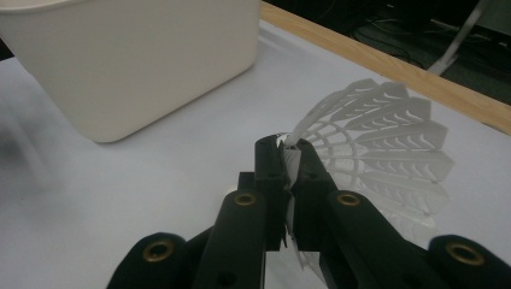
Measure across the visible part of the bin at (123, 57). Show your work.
Real size ≈ 22.3 cm
Edges: (27, 71), (244, 71)
Size in the image = 244 − 27 = 217 px
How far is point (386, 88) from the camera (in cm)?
11.9
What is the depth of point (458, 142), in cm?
29.8
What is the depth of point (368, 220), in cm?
6.1
